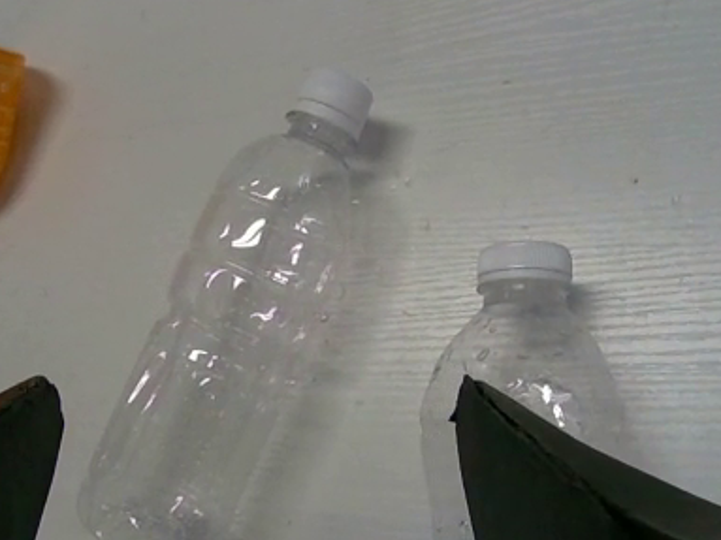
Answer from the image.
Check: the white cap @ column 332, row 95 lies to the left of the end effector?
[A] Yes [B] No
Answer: B
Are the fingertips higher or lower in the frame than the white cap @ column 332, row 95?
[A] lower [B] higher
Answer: A
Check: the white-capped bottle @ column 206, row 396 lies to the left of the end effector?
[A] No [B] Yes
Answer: B
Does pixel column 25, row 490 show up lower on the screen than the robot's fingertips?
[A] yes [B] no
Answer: A
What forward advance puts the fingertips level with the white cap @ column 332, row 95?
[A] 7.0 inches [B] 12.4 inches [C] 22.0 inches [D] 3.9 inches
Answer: A
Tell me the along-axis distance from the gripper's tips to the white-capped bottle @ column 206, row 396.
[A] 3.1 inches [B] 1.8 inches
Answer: A
